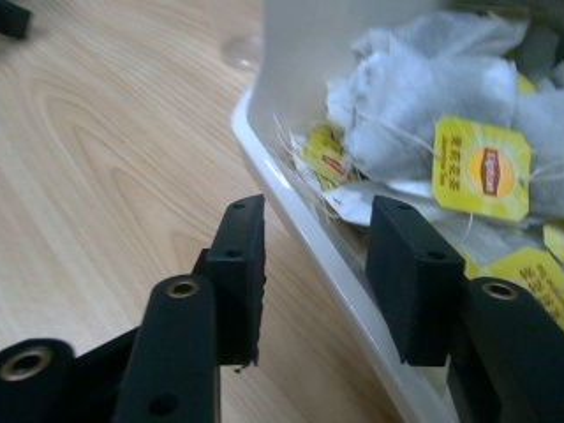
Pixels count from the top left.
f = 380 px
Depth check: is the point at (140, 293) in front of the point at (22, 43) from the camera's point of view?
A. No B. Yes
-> B.
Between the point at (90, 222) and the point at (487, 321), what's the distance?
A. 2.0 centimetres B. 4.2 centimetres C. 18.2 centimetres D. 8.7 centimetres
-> C.
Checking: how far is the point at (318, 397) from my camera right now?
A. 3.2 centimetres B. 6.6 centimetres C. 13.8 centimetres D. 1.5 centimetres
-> C.
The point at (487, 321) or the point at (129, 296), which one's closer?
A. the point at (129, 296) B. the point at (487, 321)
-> B.
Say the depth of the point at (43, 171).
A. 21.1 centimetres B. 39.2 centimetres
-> A.
